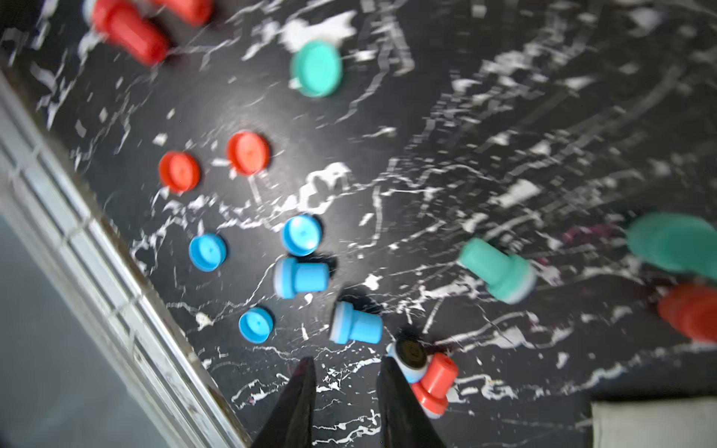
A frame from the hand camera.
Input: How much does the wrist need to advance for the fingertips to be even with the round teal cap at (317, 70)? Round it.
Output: 11 cm
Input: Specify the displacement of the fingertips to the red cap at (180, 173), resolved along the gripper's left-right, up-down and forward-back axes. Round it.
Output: 12 cm left, 4 cm up and 12 cm forward
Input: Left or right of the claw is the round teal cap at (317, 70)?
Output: Left
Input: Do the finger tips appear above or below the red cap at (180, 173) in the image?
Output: Below
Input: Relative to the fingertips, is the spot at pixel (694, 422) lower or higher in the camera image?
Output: Lower
